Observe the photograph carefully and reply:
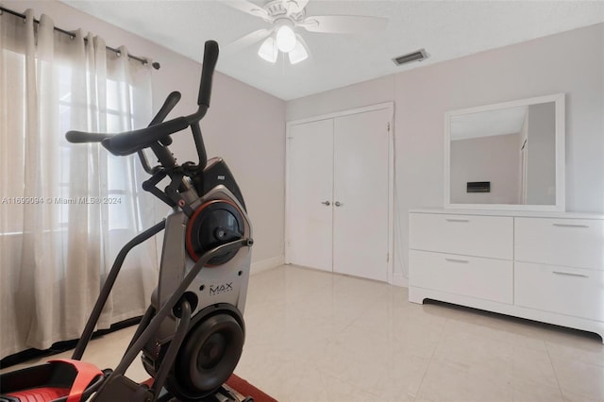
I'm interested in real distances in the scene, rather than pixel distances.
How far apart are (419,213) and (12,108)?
298 centimetres

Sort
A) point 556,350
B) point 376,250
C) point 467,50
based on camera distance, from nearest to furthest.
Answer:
point 556,350 → point 467,50 → point 376,250

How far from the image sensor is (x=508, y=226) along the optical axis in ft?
6.94

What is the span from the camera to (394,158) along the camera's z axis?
119 inches

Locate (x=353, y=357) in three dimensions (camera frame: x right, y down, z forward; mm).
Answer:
(311, 946, 1644)

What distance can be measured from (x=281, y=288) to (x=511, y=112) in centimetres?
273

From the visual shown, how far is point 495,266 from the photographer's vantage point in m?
2.16

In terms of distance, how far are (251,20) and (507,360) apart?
9.37ft

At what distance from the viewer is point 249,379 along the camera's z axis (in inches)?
56.8

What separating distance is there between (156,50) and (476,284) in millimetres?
3395

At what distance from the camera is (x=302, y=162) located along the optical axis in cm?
372

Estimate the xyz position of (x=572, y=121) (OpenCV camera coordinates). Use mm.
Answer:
(2183, -644, 2191)

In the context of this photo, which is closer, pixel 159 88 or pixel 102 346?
pixel 102 346

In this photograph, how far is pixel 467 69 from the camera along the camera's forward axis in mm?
2607

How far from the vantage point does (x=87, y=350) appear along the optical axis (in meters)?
1.72

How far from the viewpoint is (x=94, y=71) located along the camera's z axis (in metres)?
1.90

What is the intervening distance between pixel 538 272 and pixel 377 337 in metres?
1.31

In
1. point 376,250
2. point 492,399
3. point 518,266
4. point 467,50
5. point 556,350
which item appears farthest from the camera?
point 376,250

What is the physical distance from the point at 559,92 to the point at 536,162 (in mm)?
588

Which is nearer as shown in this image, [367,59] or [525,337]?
[525,337]

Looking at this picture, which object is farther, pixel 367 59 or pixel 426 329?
pixel 367 59

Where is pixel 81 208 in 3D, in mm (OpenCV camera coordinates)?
(-1479, 48, 1822)

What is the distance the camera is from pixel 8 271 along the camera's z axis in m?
1.57
